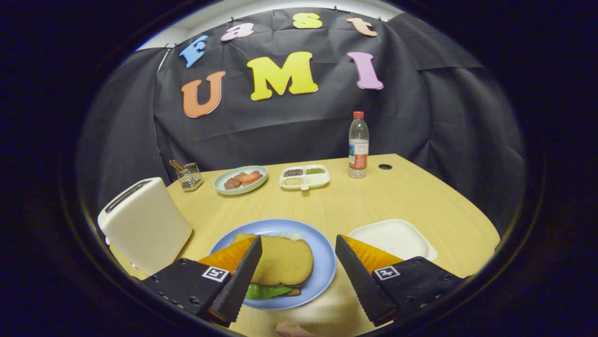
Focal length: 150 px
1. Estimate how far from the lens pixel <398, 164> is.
About 53.9 centimetres
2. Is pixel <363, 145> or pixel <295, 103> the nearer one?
Pixel <363, 145>
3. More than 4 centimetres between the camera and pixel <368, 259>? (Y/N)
Y
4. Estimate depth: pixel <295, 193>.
About 43.1 centimetres
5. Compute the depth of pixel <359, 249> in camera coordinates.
About 10.5 centimetres
